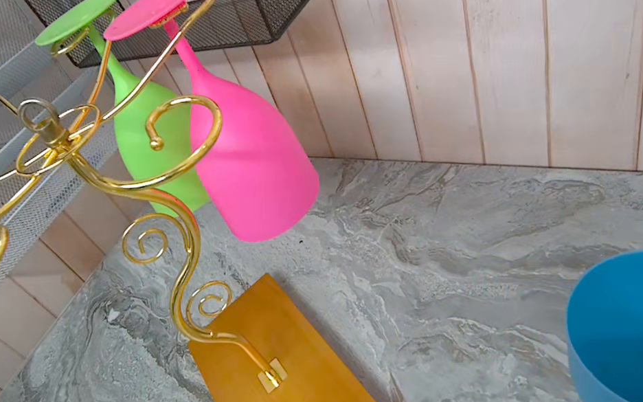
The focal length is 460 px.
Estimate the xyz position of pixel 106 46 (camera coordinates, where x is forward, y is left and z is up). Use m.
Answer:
(0.293, 0.146, 0.098)

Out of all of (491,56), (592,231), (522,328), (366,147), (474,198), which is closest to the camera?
(522,328)

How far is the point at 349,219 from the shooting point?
0.583 m

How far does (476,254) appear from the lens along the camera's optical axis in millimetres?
492

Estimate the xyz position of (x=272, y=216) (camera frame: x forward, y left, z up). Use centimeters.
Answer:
(33.1, 3.8, -1.0)

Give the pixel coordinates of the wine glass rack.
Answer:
(288,393)

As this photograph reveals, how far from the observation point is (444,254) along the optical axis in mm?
505

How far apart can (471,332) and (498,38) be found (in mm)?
273

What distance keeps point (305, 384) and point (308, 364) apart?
0.018 metres

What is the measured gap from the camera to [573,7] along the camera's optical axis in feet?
1.427

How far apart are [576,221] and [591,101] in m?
0.115

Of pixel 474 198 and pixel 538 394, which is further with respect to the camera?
pixel 474 198

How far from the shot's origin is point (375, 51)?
1.805 ft

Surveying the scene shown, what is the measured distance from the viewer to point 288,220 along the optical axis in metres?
0.337

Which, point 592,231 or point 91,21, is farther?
point 592,231

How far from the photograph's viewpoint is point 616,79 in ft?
1.524

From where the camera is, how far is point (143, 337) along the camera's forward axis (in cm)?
57.2

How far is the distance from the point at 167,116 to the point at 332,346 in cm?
27.3

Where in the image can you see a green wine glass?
(176, 169)
